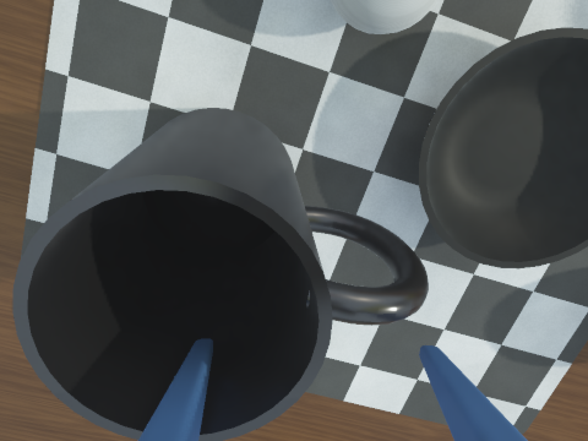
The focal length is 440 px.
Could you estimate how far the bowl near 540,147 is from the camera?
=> Approximately 19.0 cm.
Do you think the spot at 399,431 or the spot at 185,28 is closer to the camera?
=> The spot at 185,28.
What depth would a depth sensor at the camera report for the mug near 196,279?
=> Approximately 17.5 cm.
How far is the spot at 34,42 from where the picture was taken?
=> Approximately 16.5 cm.
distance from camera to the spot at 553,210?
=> Approximately 19.4 cm.
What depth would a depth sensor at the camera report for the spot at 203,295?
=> Approximately 16.5 cm.
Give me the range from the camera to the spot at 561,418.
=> Approximately 25.3 cm.
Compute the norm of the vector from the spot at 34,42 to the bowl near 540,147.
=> Approximately 20.6 cm.
